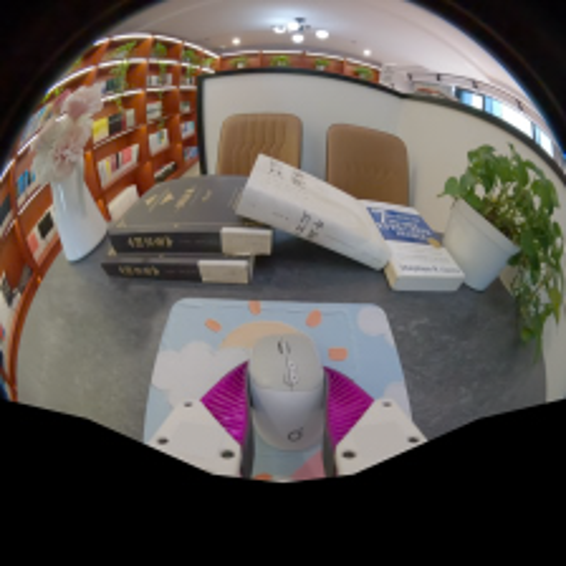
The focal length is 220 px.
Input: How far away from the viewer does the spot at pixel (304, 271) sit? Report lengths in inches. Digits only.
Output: 11.4
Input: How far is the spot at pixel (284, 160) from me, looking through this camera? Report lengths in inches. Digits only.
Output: 38.0
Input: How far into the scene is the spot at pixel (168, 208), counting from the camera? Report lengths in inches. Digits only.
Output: 10.5
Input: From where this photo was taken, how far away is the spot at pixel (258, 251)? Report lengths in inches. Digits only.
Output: 10.1
